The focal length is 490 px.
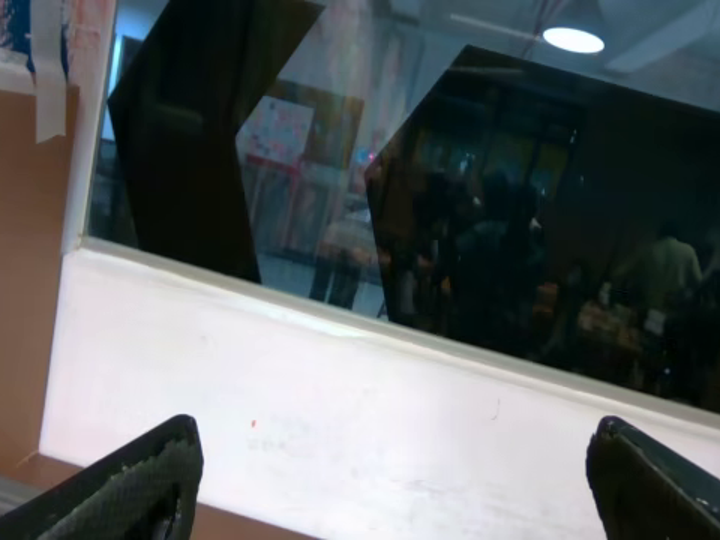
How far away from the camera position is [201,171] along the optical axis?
757mm

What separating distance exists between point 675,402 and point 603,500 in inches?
31.38

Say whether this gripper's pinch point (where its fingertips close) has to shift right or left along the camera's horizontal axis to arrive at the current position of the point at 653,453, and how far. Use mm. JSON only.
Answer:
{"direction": "right", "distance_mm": 40}

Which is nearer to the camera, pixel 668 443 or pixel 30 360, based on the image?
pixel 668 443

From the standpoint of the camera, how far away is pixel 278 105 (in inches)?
28.44

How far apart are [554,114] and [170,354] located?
0.681 meters

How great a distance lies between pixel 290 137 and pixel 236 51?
0.468 ft

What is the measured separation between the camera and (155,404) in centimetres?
80.4

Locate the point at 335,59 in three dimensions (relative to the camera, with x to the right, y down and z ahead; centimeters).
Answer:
(-3.5, -30.1, 69.9)

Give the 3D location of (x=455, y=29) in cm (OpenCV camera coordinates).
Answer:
(13.3, -33.6, 66.9)

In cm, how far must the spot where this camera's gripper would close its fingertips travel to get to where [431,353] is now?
64.8

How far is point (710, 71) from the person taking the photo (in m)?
0.633

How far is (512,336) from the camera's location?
74.0 cm

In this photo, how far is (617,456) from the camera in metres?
0.081

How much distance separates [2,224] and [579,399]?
0.824 meters

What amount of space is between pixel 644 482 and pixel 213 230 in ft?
2.478

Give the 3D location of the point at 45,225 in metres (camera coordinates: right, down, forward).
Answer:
(-0.445, -0.063, 0.717)

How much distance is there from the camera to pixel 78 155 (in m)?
0.740

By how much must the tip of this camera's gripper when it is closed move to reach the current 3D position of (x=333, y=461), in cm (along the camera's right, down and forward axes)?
(-4.7, 27.1, 68.4)

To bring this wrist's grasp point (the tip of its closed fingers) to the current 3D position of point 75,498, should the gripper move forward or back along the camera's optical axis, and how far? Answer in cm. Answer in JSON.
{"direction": "back", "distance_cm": 3.0}

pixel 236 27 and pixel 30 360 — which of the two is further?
pixel 30 360

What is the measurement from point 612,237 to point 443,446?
407 millimetres

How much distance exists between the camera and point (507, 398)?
2.364 ft

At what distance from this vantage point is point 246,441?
0.794 meters

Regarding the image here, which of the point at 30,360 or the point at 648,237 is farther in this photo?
the point at 30,360
